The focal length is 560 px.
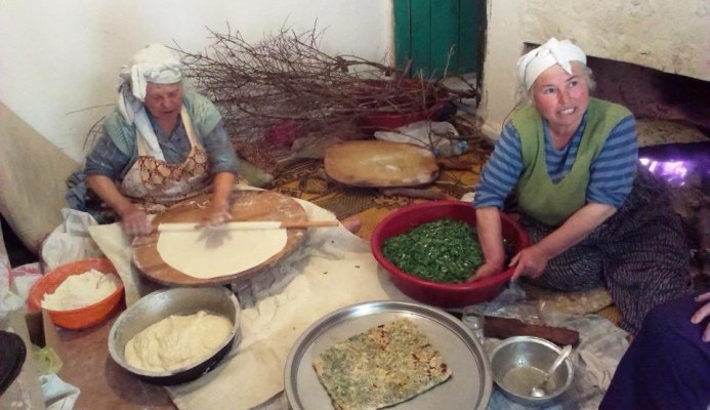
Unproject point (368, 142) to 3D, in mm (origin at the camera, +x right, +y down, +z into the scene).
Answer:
(80, -372, 3377)

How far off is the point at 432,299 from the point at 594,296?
0.67 metres

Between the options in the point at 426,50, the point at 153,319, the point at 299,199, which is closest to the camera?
the point at 153,319

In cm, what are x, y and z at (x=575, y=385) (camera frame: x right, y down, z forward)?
(71, 58, 182)

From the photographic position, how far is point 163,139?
7.91 feet

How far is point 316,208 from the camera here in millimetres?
2578

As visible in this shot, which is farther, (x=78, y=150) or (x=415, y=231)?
(x=78, y=150)

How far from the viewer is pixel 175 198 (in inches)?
102

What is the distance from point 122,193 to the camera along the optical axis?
8.36 ft

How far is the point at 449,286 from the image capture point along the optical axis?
1977mm

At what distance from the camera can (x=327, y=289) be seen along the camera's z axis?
7.54 feet

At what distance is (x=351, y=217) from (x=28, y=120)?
1.77 metres

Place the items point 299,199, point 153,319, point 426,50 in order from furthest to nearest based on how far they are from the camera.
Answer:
point 426,50 → point 299,199 → point 153,319

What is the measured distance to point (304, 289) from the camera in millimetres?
2291

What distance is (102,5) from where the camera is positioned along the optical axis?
291 centimetres

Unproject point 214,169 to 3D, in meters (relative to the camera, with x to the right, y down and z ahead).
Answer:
(-0.63, -0.16, 2.51)

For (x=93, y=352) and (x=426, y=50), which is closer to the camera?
(x=93, y=352)

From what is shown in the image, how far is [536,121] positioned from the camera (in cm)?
197

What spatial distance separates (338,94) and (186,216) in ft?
4.40

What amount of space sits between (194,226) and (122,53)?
4.37ft

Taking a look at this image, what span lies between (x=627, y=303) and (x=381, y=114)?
1884 mm

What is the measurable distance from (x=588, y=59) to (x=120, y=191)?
244cm
